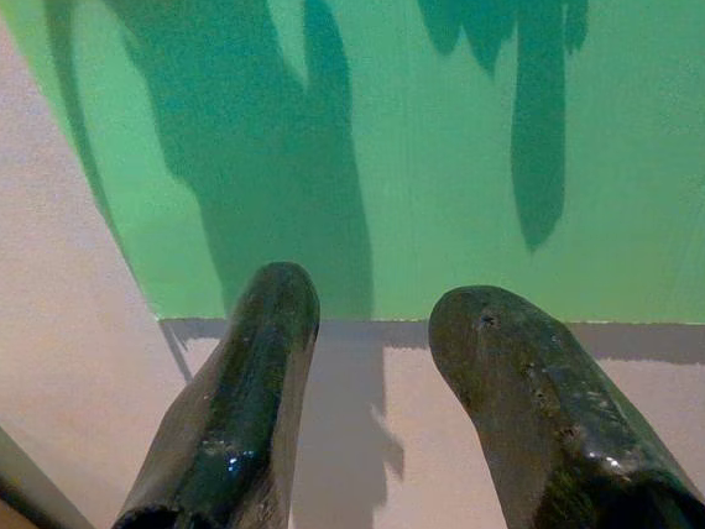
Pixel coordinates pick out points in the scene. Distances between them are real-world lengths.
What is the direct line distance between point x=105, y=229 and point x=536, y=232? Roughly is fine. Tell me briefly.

My estimate is 22cm.

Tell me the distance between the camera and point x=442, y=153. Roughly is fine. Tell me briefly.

The depth is 21cm.

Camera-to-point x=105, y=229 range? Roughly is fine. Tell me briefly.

28cm or so.

